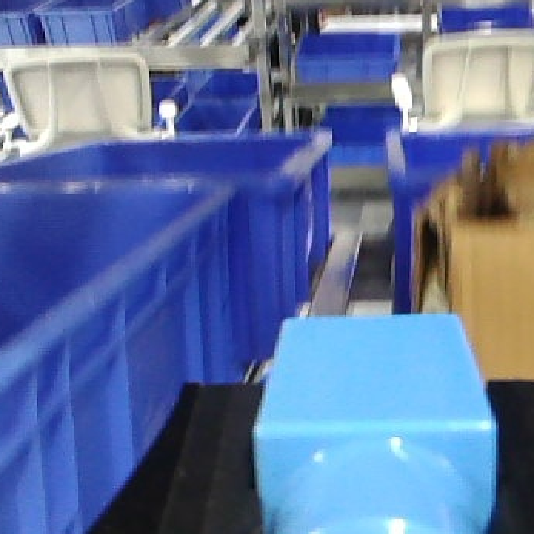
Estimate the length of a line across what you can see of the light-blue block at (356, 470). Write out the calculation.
Physical size ≈ 2.8 cm
Edges: (256, 471), (494, 469)
Apparent size = √((494 − 256)² + (471 − 469)²) = 238 px
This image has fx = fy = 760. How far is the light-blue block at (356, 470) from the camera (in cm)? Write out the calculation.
Distance from the camera = focal length × physical size / apparent size = 760 × 2.8 / 238 = 8.9 cm
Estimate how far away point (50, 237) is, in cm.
62.0
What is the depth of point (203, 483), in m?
0.087
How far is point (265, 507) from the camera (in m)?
0.091
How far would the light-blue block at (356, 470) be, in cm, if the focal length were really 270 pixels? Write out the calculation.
Distance from the camera = focal length × physical size / apparent size = 270 × 2.8 / 238 = 3.2 cm
